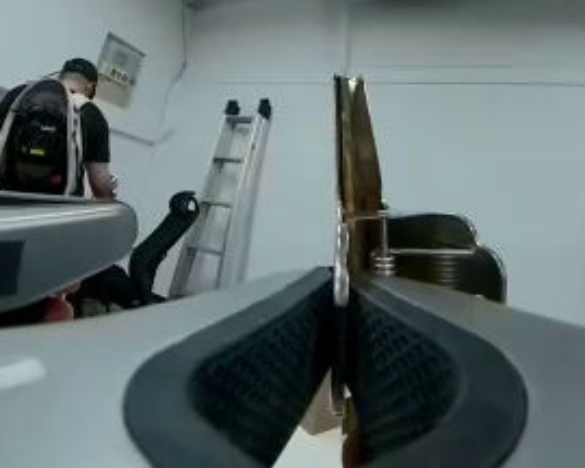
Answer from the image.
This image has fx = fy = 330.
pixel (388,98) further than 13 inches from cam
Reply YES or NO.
YES
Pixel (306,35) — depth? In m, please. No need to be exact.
I'd say 0.85 metres.
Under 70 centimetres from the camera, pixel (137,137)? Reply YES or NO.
NO
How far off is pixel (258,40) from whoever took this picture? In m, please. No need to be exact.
It's about 0.90 metres away.
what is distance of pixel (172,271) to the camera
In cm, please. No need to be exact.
Roughly 95 centimetres from the viewpoint.
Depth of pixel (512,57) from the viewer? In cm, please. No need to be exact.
I'd say 64 centimetres.
